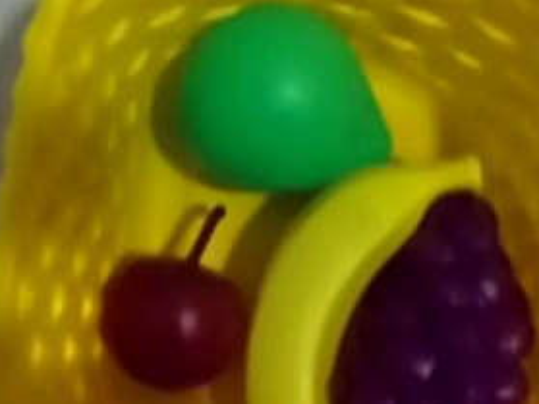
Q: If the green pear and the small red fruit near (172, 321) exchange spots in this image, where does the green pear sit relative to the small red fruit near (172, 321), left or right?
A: left
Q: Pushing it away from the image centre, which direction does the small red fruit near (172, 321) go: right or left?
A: left
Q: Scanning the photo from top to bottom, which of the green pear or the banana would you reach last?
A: the banana
